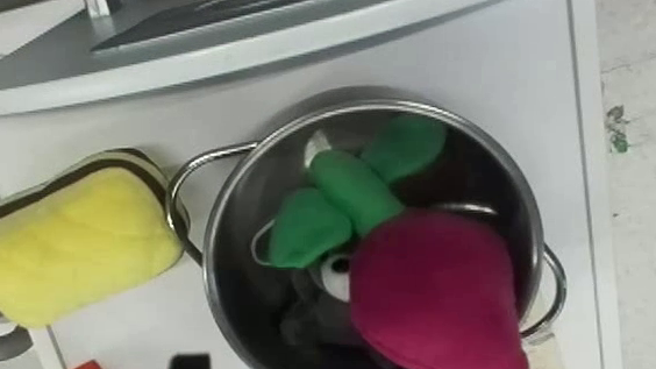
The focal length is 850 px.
To grasp the green plushy located at <313, 227>, the gripper must open about 3 cm.
The camera depth at the pink plushy located at <432, 265> is 30 cm.
